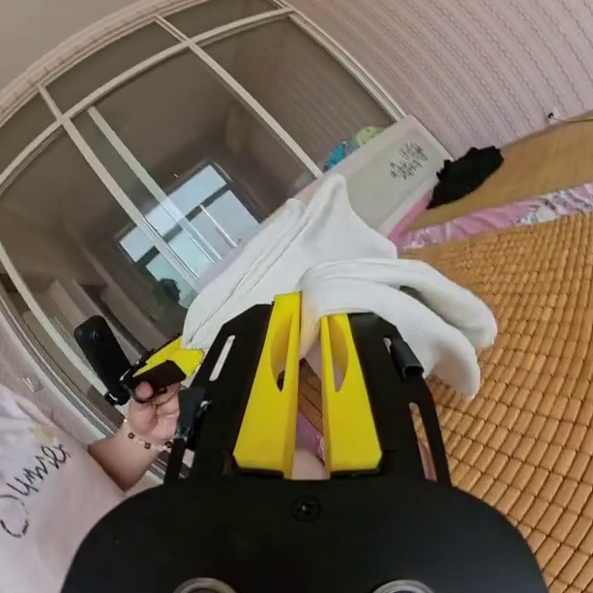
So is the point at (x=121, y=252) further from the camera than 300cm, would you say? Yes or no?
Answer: no
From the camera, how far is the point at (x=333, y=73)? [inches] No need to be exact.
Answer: 68in
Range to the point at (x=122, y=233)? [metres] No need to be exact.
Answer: 1.36m
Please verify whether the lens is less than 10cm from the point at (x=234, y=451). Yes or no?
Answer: yes
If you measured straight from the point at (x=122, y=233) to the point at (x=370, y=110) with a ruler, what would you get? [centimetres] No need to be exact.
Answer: 200cm
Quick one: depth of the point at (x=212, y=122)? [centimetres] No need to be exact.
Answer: 148cm
